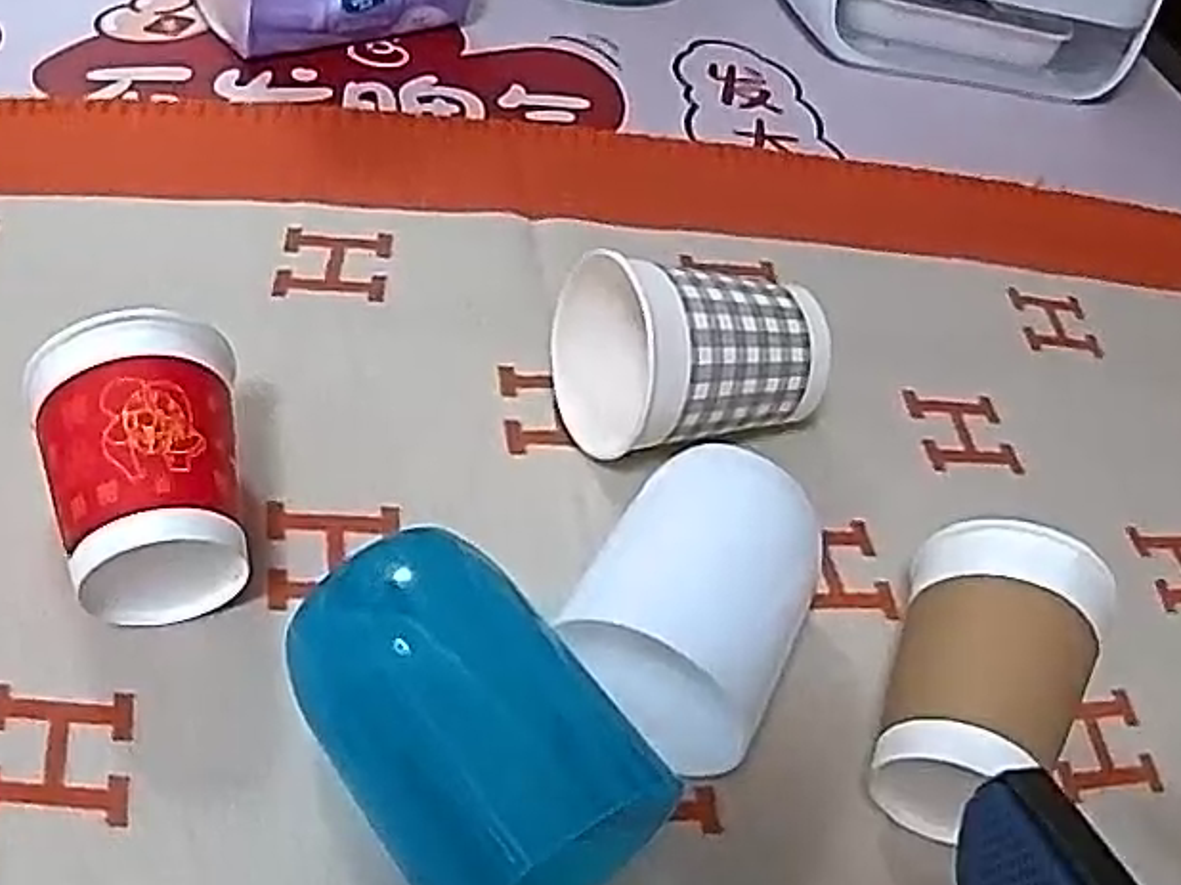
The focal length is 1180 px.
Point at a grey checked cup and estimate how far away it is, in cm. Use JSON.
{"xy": [717, 348], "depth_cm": 39.8}
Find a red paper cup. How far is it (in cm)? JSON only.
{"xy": [142, 467], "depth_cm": 33.3}
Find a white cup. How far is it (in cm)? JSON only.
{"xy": [702, 606], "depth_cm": 32.4}
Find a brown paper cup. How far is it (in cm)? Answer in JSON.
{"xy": [992, 668], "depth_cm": 31.8}
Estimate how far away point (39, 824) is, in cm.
31.2
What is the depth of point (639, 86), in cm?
63.1
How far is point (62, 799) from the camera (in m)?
0.319
